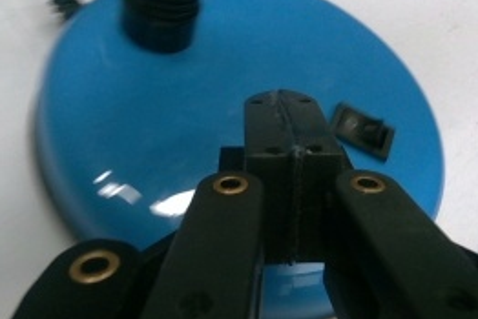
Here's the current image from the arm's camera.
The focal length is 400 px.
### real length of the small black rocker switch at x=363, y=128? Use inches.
close to 0.8 in

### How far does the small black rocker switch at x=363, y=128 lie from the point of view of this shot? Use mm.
130 mm from the camera.

